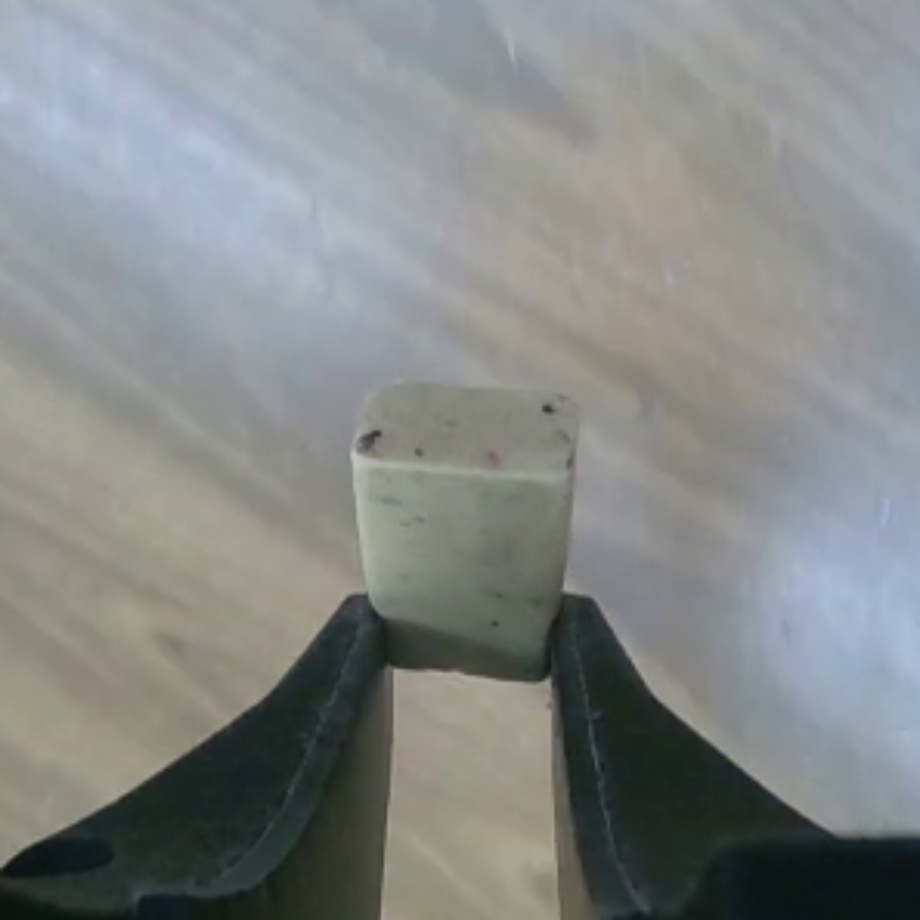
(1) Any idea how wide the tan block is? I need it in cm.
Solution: 2.2 cm
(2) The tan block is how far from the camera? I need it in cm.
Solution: 12.3 cm
